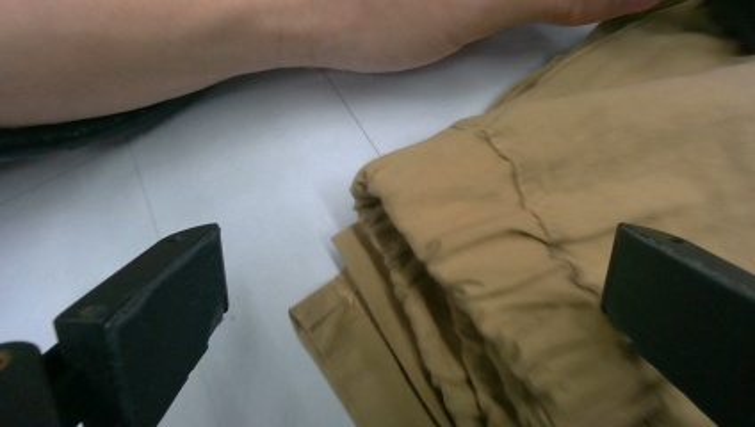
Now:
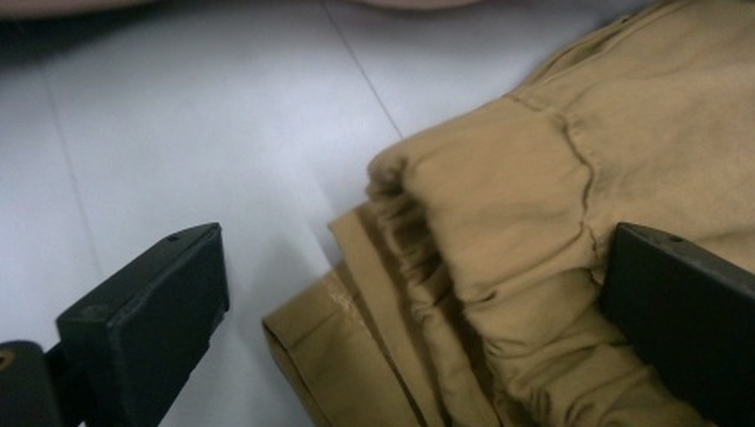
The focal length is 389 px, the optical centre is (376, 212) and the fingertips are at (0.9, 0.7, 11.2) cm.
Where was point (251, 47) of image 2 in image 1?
[274, 112]
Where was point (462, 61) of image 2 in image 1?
[435, 104]
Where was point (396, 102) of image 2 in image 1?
[384, 142]
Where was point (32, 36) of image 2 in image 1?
[125, 123]
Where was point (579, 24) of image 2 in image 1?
[531, 62]
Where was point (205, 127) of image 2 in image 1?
[243, 174]
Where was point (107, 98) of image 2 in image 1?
[174, 161]
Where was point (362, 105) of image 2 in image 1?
[358, 147]
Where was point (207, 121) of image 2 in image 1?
[244, 170]
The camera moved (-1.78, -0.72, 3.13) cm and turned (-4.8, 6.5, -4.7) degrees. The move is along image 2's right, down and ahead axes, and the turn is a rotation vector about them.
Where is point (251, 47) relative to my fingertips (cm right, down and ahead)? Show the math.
In image 1: (274, 112)
Lens distortion: small
Corrected for the turn = (274, 112) rotated by (4.8, -6.5, 4.7) degrees = (232, 61)
Parallax in x = 232 − 251 = -19 px
Pixels from centre = 232 − 376 = -144 px
Depth = (focal length × move right − pixels from centre × move ahead) / parallax = (389 × (-1.78) − (-144) × 3.13) / (-19) = (-692.42 − (-450.72)) / (-19) = -241.7 / (-19) = 12.7 cm
Right of the camera = (x − centre x) × depth / focal length = (251 − 376) × 12.7 / 389 = -4.1 cm
Down from the camera = (y − centre y) × depth / focal length = (47 − 212) × 12.7 / 389 = -5.4 cm
Offset = (right, down, depth) − fingertips = (-4.1, -5.4, 12.7) − (0.9, 0.7, 11.2) = (-5.0, -6.1, 1.5) cm
Would closing now pinch that exact spot? no
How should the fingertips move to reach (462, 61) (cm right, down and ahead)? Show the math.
In image 1: (435, 104)
Lens distortion: small
Corrected for the turn = (435, 104) rotated by (4.8, -6.5, 4.7) degrees = (402, 73)
Parallax in x = 402 − 462 = -60 px
Pixels from centre = 402 − 376 = 26 px
Depth = (focal length × move right − pixels from centre × move ahead) / parallax = (389 × (-1.78) − 26 × 3.13) / (-60) = (-692.42 − 81.38) / (-60) = -773.8 / (-60) = 12.9 cm
Right of the camera = (x − centre x) × depth / focal length = (462 − 376) × 12.9 / 389 = 2.9 cm
Down from the camera = (y − centre y) × depth / focal length = (61 − 212) × 12.9 / 389 = -5.0 cm
Offset = (right, down, depth) − fingertips = (2.9, -5.0, 12.9) − (0.9, 0.7, 11.2) = (2.0, -5.7, 1.7) cm
Would closing now pinch that exact spot? no
